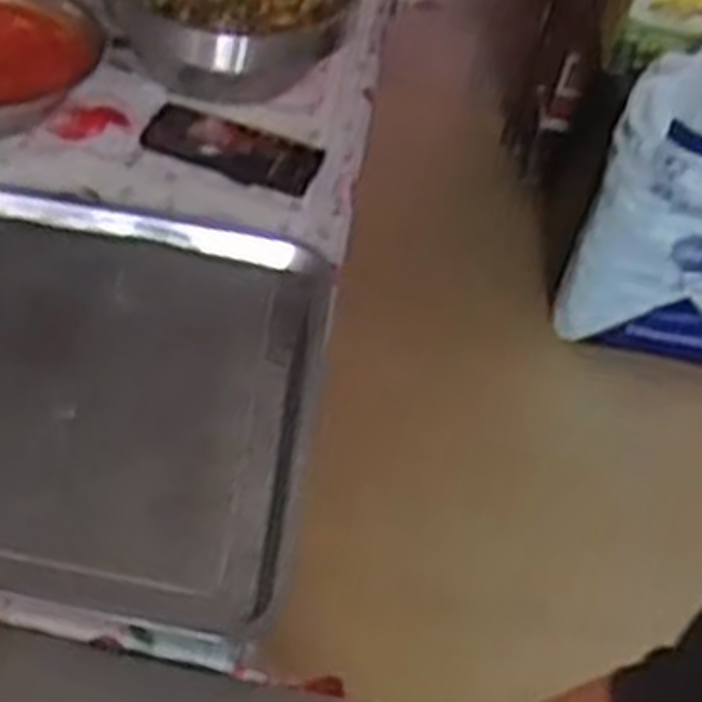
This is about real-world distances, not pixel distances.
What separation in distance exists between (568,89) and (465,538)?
0.91 m

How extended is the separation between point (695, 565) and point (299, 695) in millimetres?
1329

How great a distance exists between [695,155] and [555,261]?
13.96 inches

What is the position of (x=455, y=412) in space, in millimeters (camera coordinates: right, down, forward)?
(164, 101, 2158)

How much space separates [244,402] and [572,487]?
119.9 cm

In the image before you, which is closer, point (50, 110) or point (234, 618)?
point (234, 618)

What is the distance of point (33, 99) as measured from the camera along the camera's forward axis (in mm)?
1148

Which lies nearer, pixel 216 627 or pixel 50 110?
pixel 216 627

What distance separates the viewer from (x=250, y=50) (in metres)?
1.23

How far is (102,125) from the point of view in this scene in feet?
4.01

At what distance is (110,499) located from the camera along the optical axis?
0.91m

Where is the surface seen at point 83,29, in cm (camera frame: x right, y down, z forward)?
(-25.1, -30.1, 124.4)

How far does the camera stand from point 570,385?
2.23 metres

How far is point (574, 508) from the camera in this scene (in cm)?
207.1

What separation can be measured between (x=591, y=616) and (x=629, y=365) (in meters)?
0.49

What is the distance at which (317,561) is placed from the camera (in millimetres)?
1900

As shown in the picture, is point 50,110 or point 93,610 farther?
point 50,110

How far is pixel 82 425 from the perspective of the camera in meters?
0.96

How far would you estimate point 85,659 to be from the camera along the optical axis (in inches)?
31.83

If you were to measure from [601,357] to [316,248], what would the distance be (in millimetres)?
1229

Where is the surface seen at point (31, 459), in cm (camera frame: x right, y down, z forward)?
(-22.9, 7.8, 92.7)
